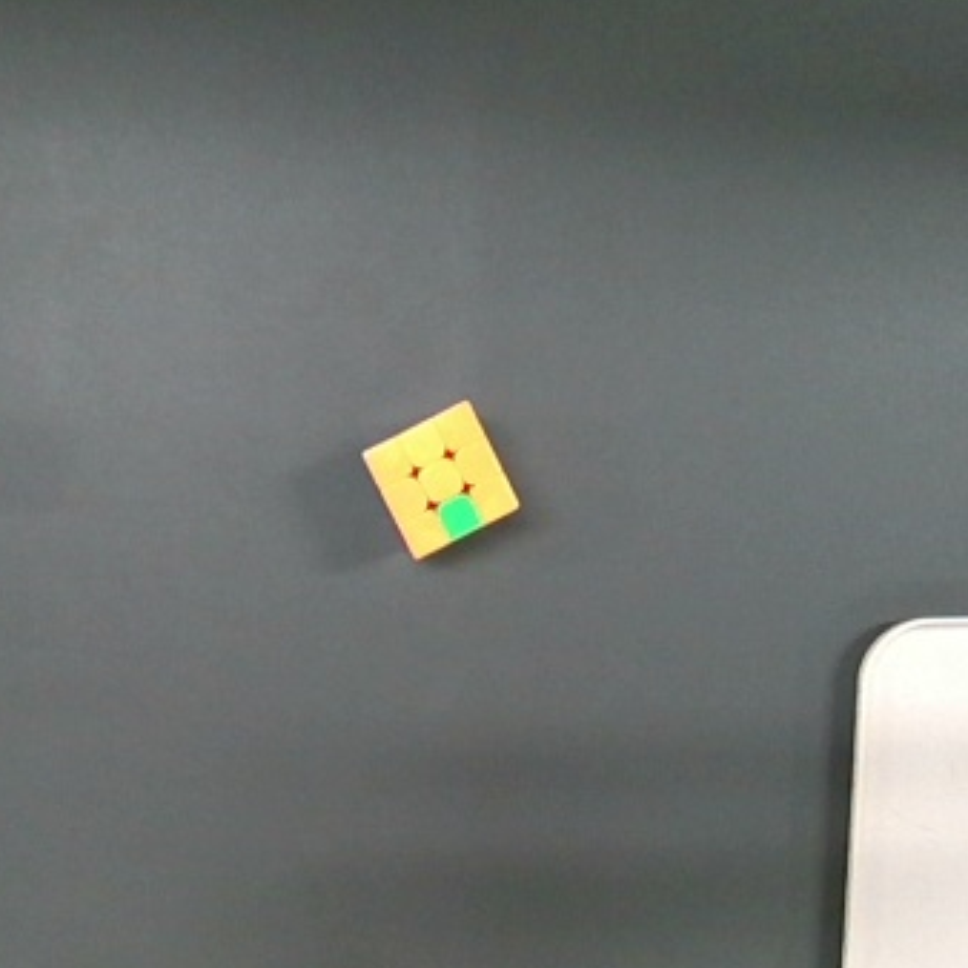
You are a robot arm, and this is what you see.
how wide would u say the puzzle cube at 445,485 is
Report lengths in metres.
0.056m or so.
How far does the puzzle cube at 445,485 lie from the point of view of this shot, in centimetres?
53.4cm from the camera.
